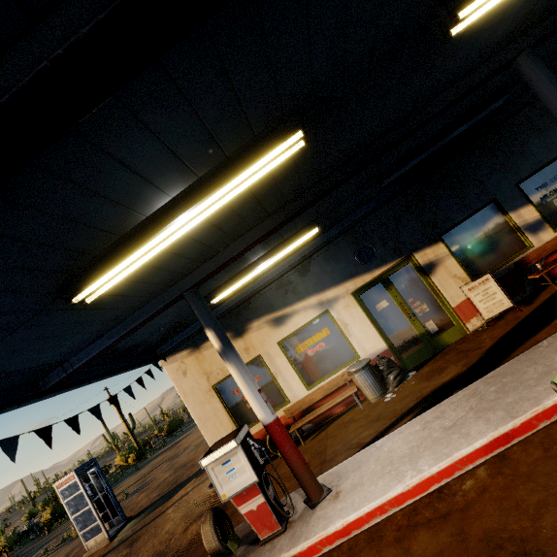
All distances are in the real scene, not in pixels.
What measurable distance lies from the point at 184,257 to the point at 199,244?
32cm

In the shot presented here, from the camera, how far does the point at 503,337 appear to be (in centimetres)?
649

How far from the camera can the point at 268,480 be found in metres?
4.87

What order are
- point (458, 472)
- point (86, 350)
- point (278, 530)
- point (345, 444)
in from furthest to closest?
point (345, 444) > point (86, 350) > point (278, 530) > point (458, 472)

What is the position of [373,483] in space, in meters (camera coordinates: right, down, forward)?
(1.32, 2.88, 4.23)

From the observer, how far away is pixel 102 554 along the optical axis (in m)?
9.65

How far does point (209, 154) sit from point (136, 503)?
16660 mm

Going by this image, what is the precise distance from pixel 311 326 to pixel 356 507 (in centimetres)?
496

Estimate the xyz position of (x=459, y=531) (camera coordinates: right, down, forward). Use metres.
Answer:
(1.86, 2.60, 3.07)

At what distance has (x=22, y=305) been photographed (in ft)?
10.4

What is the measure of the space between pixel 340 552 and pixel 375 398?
13.6 ft

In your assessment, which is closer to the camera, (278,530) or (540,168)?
(278,530)

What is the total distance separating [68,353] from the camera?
512cm

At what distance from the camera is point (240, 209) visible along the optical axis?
416cm

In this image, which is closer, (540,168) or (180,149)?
(180,149)

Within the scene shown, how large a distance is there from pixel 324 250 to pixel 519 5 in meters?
5.74

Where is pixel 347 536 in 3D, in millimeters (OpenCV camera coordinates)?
(889, 3302, 3851)

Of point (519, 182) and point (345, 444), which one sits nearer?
point (345, 444)

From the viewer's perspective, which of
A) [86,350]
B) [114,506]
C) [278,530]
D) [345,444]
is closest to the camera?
[278,530]

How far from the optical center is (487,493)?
127 inches

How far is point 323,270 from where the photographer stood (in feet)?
28.4

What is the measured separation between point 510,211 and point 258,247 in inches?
265

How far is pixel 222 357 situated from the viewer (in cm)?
509
